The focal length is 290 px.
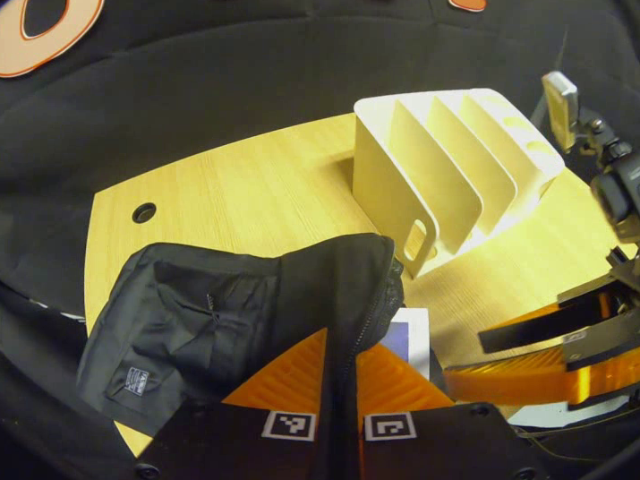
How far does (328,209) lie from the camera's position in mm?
507

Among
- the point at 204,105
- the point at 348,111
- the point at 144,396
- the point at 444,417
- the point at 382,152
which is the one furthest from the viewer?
the point at 348,111

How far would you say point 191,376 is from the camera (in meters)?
0.255

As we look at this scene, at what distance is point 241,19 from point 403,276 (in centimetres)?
56.3

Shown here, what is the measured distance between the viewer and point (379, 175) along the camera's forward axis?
0.400 metres

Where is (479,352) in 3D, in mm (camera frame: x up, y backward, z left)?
(-192, -345, -230)

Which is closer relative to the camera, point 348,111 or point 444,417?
point 444,417

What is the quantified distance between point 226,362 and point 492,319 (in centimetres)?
38.1

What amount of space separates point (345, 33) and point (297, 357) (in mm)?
614

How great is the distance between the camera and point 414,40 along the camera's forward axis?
481 millimetres

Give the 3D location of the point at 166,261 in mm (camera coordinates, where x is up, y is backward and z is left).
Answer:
(-32, -311, 187)

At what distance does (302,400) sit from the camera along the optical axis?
84 mm

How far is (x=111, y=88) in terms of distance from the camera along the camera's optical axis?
34.5 cm

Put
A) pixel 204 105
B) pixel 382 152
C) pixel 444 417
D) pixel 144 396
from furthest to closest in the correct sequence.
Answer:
pixel 204 105 > pixel 382 152 > pixel 144 396 > pixel 444 417

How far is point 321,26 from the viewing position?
40.6 centimetres

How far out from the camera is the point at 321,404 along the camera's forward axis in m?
0.081

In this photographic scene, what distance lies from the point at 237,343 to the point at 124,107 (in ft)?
1.677

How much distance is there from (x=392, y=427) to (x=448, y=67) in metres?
0.868

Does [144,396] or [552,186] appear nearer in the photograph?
[144,396]

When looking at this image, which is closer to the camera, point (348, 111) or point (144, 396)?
point (144, 396)

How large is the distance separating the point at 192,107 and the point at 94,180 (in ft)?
1.035

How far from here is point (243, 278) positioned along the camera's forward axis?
32.1 cm

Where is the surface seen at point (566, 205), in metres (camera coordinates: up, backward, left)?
(0.084, -0.501, -0.596)
